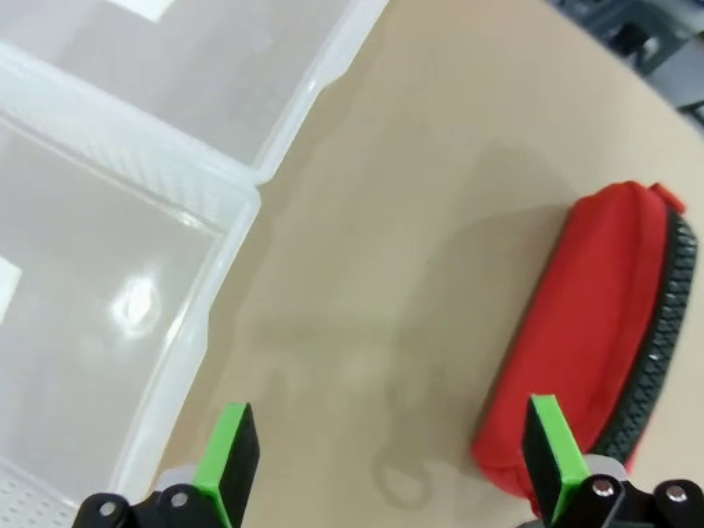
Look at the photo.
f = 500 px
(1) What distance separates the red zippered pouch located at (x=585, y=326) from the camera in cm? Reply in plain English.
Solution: From the viewpoint of this photo, the red zippered pouch located at (x=585, y=326) is 26.3 cm away.
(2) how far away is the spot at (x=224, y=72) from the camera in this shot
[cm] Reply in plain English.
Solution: Relative to the camera, the spot at (x=224, y=72) sits at a depth of 28.8 cm.
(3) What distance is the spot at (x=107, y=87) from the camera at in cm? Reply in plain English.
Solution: Measured from the camera, the spot at (x=107, y=87) is 27.0 cm away.
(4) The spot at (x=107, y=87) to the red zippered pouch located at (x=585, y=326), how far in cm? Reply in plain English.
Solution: The straight-line distance between the spot at (x=107, y=87) and the red zippered pouch located at (x=585, y=326) is 31.8 cm.
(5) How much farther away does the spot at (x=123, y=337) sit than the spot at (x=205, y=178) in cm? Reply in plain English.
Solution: The difference in camera distance, the spot at (x=123, y=337) minus the spot at (x=205, y=178), is 4.0 cm.
